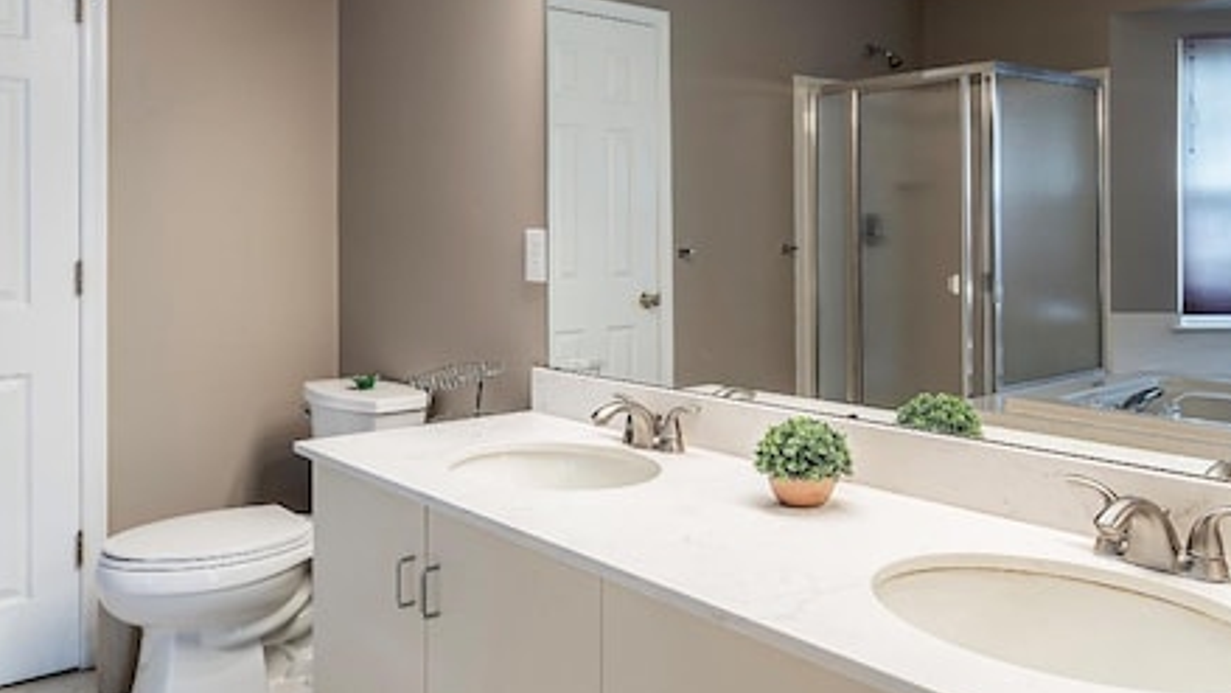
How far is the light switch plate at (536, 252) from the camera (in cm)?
235.2
